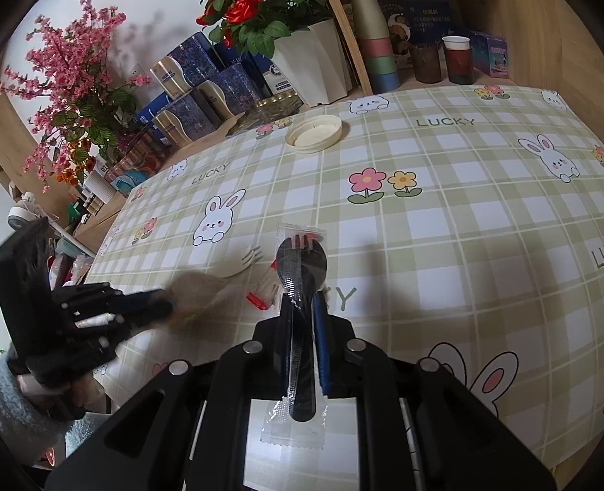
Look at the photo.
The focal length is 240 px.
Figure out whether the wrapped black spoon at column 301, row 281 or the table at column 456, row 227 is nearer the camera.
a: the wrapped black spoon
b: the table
a
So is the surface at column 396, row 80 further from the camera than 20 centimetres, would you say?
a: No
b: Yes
b
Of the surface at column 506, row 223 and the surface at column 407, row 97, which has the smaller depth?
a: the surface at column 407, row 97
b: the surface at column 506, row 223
b
